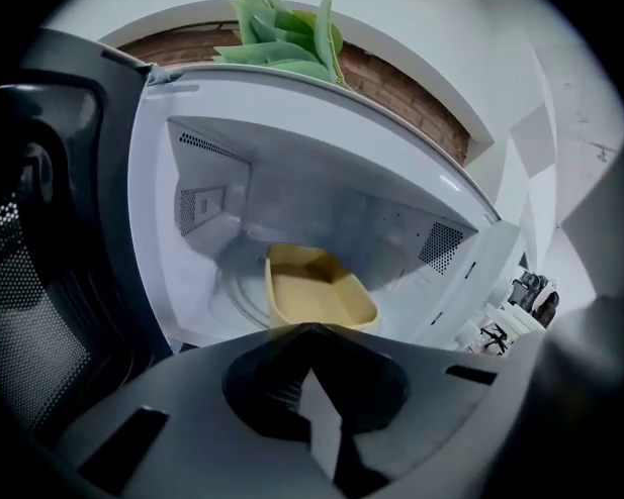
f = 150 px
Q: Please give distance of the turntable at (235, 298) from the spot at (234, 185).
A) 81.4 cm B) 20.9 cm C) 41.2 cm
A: B
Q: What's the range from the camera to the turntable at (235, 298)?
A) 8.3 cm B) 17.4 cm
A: B
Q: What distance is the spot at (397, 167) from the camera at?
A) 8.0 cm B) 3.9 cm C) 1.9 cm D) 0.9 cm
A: A
